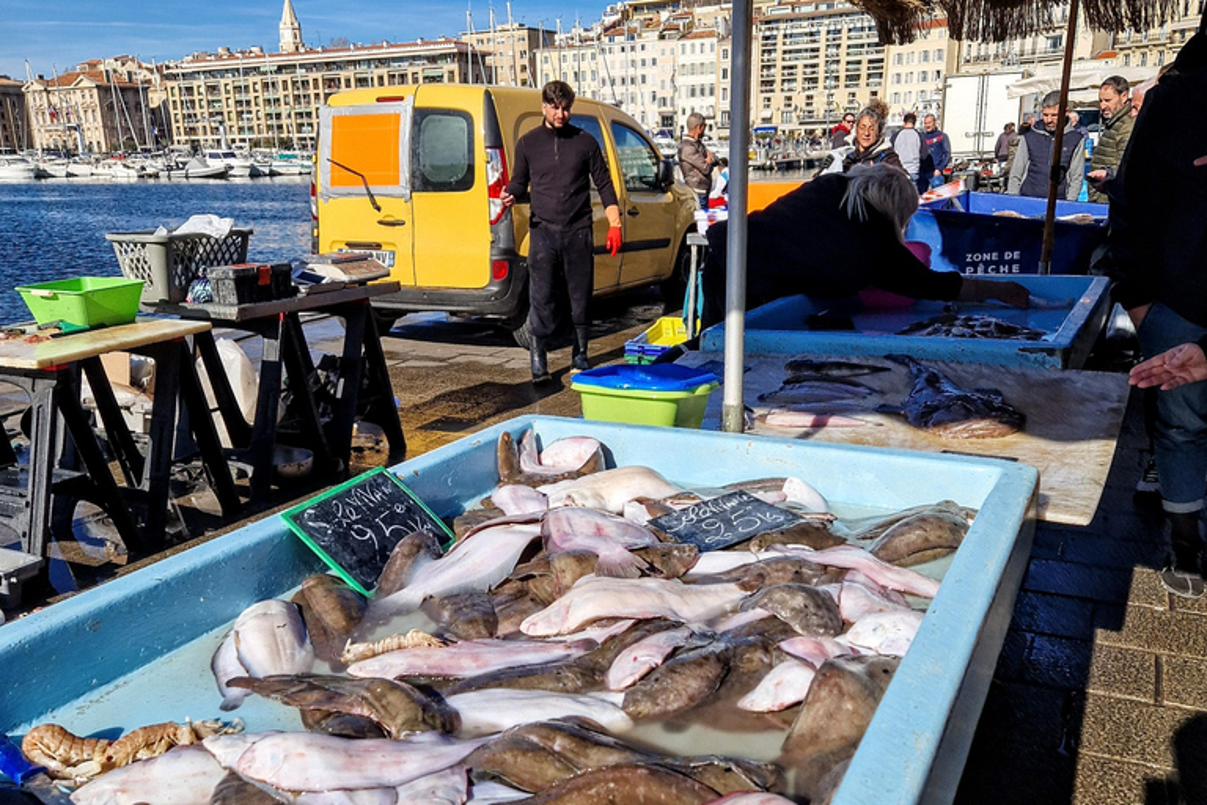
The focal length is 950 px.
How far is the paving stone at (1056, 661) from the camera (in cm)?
327.1
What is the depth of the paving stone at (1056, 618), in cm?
362.3
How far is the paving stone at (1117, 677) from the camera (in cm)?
317.6
